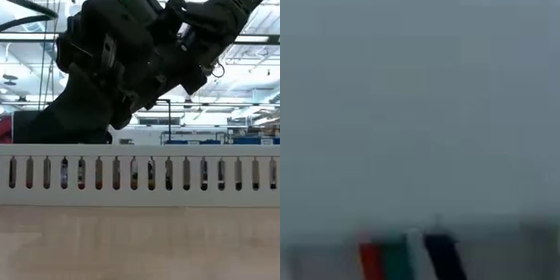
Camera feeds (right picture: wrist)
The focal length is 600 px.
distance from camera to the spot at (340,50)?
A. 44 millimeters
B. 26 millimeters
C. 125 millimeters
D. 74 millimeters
D
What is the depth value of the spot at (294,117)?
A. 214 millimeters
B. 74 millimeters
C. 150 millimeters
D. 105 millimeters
B
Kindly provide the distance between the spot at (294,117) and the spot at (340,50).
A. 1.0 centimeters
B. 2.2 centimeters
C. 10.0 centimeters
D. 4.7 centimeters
A
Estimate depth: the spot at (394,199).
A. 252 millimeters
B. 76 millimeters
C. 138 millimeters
B
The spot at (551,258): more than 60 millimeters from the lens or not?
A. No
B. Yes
B
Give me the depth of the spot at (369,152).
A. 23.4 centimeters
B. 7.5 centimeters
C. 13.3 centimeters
B
